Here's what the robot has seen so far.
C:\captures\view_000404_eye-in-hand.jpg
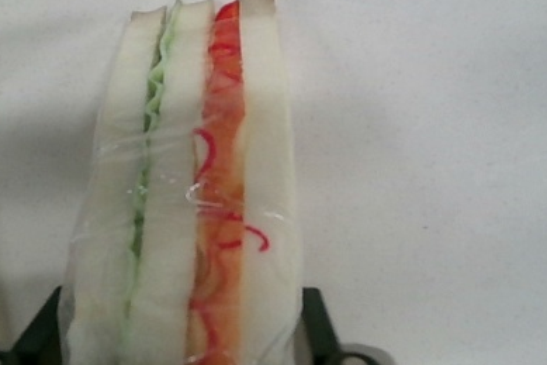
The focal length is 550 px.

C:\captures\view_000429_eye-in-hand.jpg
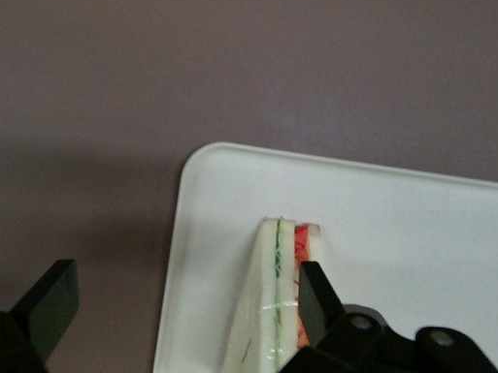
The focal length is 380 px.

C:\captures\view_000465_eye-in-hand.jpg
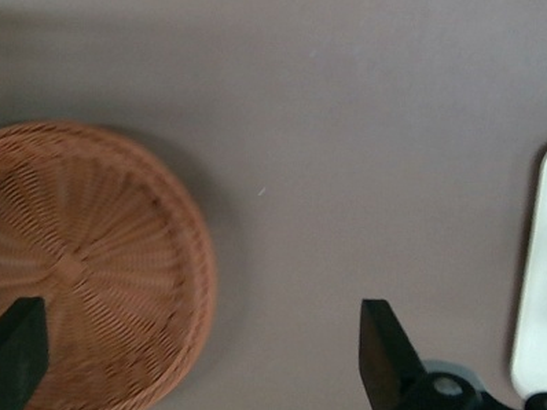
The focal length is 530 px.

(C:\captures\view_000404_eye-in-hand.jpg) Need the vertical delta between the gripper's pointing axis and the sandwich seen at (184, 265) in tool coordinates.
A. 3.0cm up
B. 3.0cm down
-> A. 3.0cm up
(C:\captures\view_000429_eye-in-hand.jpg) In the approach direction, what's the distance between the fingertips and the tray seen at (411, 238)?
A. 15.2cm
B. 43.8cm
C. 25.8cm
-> A. 15.2cm
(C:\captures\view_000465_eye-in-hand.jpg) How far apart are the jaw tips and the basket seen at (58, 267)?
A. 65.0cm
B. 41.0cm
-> B. 41.0cm
